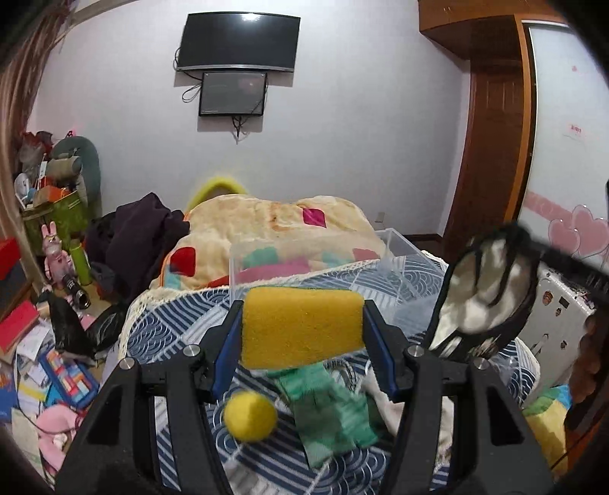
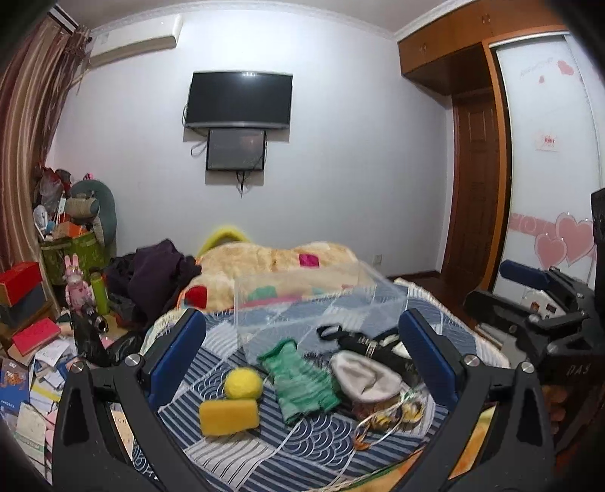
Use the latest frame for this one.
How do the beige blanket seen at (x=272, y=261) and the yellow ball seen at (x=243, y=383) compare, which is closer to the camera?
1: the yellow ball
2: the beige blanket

1

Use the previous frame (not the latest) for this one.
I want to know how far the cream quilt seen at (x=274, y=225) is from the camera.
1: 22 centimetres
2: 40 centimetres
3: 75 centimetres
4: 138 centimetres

3

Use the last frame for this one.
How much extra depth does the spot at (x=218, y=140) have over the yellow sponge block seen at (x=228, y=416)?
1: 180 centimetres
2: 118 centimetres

2

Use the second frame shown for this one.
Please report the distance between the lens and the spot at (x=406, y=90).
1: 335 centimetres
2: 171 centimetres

2

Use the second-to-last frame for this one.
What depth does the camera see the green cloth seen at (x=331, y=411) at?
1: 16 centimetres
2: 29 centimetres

1

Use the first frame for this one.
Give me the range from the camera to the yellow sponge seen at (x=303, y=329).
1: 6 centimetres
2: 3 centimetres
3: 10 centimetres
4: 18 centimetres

3

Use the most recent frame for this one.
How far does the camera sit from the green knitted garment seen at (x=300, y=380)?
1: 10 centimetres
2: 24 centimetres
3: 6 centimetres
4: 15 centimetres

2

